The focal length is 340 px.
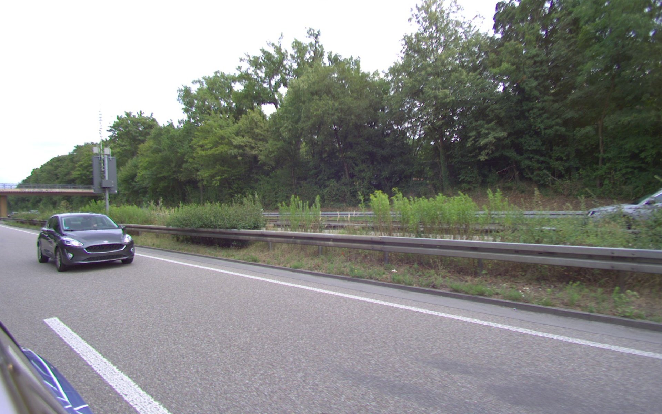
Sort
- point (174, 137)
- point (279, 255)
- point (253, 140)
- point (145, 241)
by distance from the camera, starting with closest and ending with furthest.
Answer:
point (279, 255) → point (145, 241) → point (253, 140) → point (174, 137)

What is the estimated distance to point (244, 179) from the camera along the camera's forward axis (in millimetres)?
43718

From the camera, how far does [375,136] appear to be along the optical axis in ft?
92.1

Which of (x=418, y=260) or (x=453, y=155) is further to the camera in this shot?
(x=453, y=155)

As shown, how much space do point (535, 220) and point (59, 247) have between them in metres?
12.2

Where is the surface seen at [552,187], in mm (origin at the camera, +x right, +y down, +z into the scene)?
(14168, -1103, 21495)

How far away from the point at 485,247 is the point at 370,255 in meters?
3.07

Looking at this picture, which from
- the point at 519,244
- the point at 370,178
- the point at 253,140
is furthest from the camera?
the point at 253,140

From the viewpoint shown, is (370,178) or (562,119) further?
(370,178)

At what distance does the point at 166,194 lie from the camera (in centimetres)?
5436

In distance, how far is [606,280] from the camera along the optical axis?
5371mm

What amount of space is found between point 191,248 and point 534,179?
20825mm

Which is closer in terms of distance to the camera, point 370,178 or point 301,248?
point 301,248

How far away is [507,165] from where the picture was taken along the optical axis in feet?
84.2

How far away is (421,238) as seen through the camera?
707 cm

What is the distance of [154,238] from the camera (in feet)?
51.4

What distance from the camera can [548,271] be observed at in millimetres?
5835

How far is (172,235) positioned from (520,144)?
23376 millimetres

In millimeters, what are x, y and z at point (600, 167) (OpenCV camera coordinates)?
(15439, -2067, 19318)

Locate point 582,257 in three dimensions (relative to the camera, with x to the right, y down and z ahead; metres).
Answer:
(3.74, 0.74, 5.01)

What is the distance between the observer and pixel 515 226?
6.58 metres

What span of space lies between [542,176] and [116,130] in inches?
3257

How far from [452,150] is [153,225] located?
65.7 feet
